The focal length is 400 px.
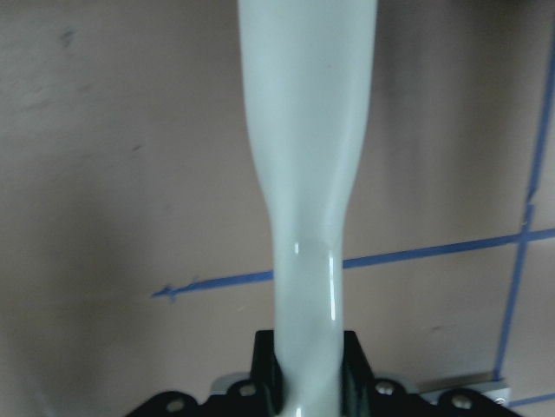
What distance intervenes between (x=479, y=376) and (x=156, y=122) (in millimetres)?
440

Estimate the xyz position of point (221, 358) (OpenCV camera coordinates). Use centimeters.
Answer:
(-5.7, 14.5, 39.4)

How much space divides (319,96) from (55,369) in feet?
1.244

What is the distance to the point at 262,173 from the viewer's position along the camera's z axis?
0.138 m

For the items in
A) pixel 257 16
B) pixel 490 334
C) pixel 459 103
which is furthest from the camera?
pixel 490 334

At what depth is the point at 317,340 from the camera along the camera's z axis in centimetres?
13.5

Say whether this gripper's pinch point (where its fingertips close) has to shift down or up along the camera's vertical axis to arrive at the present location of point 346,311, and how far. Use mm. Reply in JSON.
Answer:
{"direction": "down", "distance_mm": 41}

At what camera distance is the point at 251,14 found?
123 millimetres

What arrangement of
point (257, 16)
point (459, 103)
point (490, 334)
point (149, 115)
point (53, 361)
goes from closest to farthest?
point (257, 16) < point (149, 115) < point (459, 103) < point (53, 361) < point (490, 334)

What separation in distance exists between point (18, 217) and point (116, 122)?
110 mm

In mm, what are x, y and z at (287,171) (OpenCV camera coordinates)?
(3, -13, 132)

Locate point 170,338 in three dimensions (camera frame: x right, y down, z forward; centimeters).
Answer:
(-10.2, 12.0, 37.6)

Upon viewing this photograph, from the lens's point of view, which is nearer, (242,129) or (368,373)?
(368,373)

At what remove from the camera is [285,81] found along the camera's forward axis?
4.90 inches

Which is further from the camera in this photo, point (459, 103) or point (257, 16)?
point (459, 103)

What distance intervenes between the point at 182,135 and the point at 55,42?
0.327ft

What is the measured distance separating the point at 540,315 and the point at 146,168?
0.428 metres

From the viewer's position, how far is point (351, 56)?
0.124 metres

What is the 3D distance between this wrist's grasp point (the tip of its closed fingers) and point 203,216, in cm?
19.2

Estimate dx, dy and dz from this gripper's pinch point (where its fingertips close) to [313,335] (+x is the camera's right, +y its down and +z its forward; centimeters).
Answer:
(-0.1, -1.5, -2.5)

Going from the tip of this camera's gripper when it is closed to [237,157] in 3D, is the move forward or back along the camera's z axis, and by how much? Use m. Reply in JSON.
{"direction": "forward", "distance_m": 0.153}

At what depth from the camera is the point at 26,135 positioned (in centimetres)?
28.5

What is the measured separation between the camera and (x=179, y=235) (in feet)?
1.095

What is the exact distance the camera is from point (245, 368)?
0.405 metres

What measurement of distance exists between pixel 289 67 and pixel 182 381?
0.364 metres

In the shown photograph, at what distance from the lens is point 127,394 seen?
39.7 cm

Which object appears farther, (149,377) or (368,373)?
(149,377)
